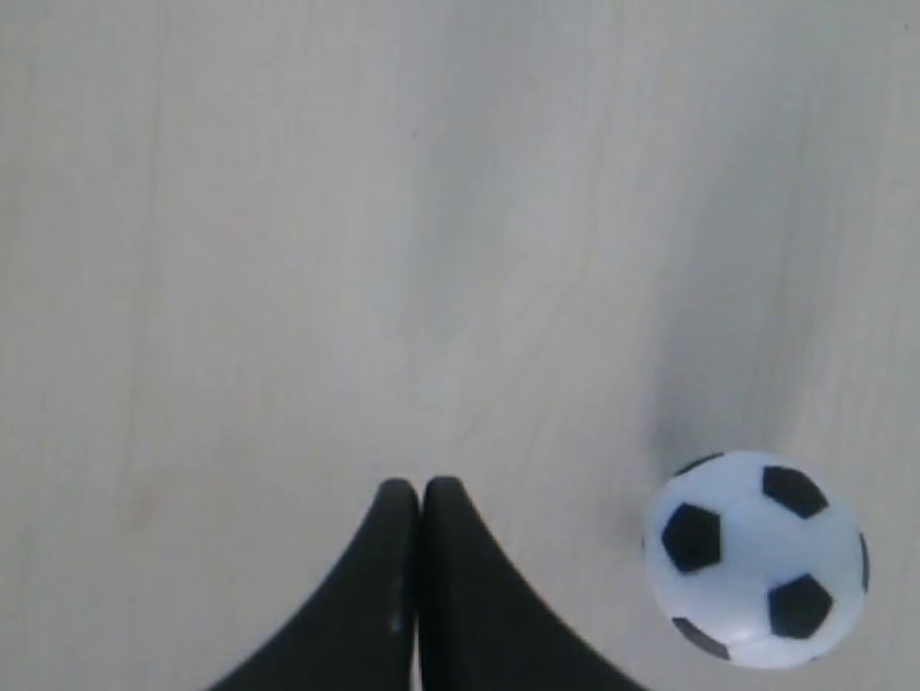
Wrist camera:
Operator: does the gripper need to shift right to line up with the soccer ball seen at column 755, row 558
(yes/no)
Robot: yes
